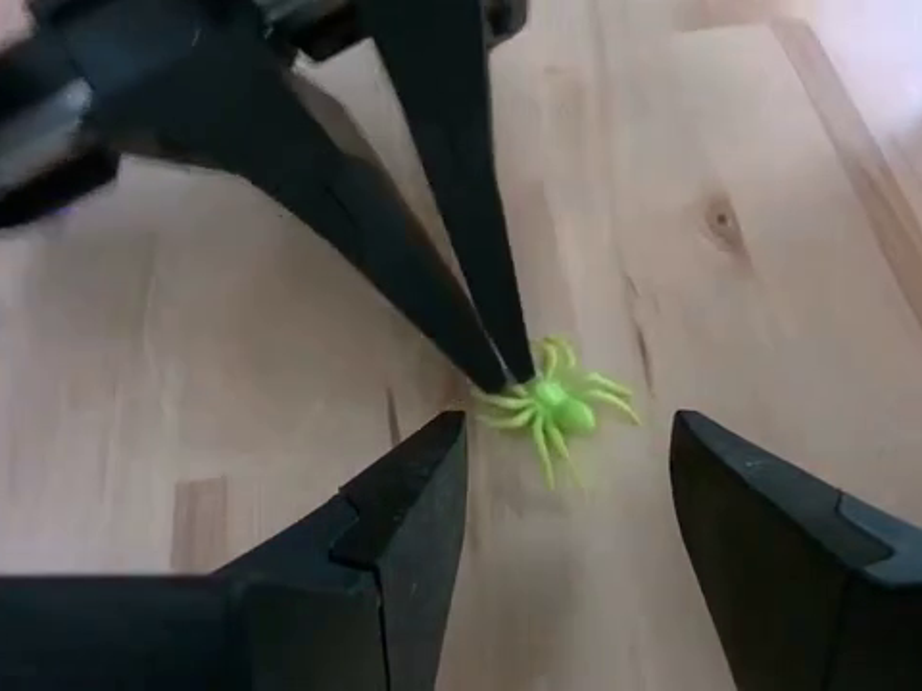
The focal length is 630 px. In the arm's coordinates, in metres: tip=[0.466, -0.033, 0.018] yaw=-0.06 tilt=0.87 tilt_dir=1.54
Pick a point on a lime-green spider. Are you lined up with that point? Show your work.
Lime-green spider: at (548, 404)
Going straight down, the gripper lands at: (580, 478)
Error right in the image ≈ -0.006 m
Error up in the image ≈ 0.015 m
Image right, in the arm's axes = (cos(yaw), sin(yaw)) = (cos(-0.06), sin(-0.06)) = (0.998, -0.060)
Image up, in the arm's axes = (-sin(yaw), cos(yaw)) = (0.060, 0.998)
Move = error right × image right + error up × image up = -0.006 × (0.998, -0.060) + 0.015 × (0.060, 0.998) = (-0.005, 0.015) m
Target = tip + move = (0.466, -0.033) + (-0.005, 0.015) = (0.461, -0.018) m
Distance to move = √((-0.005)² + 0.015²) = 0.016 m
Lined up (within 0.02 m)? 0.016 < 0.02, so yes
